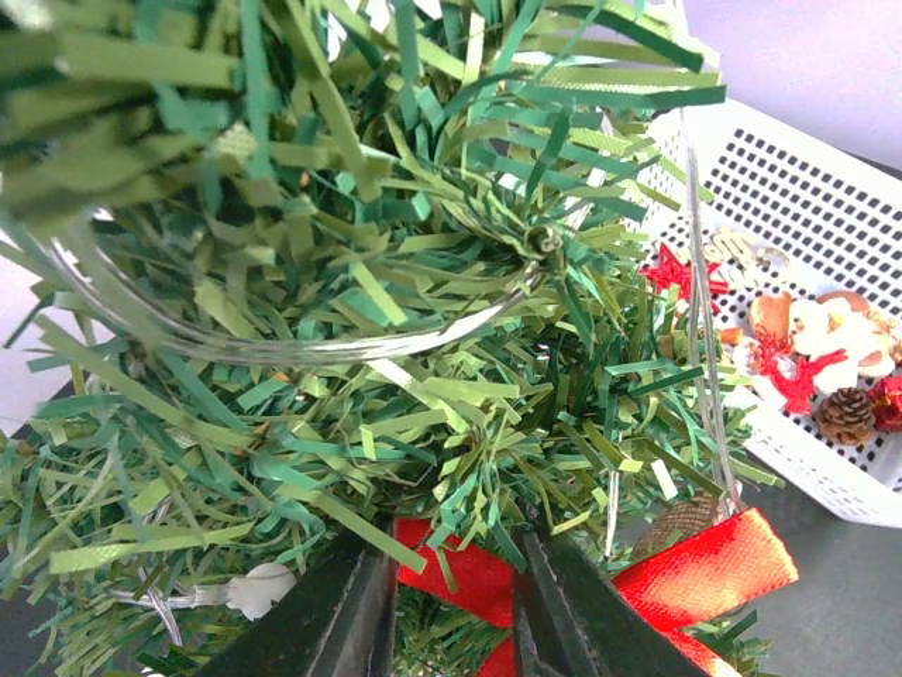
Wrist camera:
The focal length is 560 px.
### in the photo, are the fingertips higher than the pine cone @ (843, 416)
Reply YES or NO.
NO

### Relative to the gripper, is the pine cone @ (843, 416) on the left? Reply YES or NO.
NO

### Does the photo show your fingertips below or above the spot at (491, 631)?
above

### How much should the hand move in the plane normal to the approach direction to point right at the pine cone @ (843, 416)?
11.5 in right / 6.4 in down

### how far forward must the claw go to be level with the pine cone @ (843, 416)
11.3 in

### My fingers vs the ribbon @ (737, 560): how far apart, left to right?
1.8 in right

